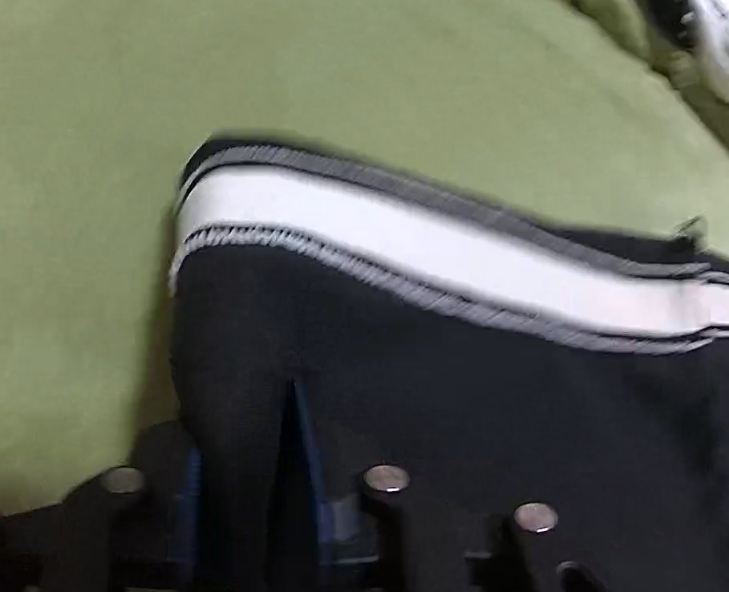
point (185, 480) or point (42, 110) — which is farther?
point (42, 110)

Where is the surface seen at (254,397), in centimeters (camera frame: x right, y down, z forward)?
(-2.7, 2.5, 11.9)

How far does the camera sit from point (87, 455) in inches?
4.99

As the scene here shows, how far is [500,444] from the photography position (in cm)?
17.0

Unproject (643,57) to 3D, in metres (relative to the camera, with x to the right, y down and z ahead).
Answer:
(0.460, -0.348, 0.618)

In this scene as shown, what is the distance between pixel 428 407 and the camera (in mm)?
166

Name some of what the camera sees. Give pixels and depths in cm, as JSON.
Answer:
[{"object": "black pants", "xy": [543, 392], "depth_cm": 18.6}, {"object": "green bed cover", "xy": [6, 103], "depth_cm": 17.4}]

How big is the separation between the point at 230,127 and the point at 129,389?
0.438 feet

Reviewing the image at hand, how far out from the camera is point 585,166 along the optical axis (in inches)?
13.19

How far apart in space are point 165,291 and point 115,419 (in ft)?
0.17

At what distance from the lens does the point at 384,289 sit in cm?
16.9

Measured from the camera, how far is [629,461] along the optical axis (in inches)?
7.40

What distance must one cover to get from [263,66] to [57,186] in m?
0.14

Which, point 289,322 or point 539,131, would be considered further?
point 539,131

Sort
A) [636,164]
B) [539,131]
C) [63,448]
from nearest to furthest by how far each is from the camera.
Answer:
[63,448]
[539,131]
[636,164]

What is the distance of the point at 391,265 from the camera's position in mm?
171

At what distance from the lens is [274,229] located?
0.502 ft

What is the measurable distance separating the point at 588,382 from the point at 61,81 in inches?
11.18
